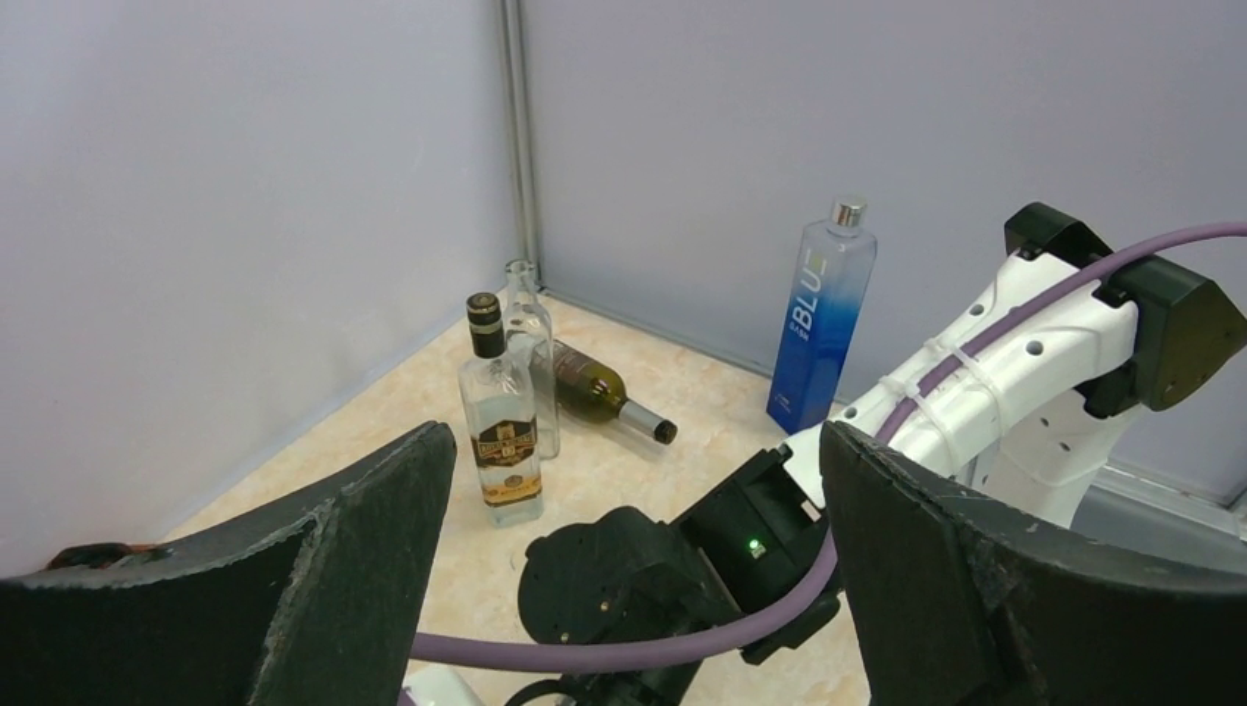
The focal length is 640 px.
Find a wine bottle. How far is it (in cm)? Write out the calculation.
Position in the image: (590, 390)
Edges: (597, 422), (620, 376)
Size in pixels = √((620 − 597)² + (422 − 376)²) = 51 px
Real size ≈ 6.4 cm
Depth = focal length × real size / size in pixels = 640 × 6.4 / 51 = 80.3 cm
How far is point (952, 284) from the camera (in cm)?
77.1
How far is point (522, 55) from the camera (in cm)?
90.4
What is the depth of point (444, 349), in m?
0.940
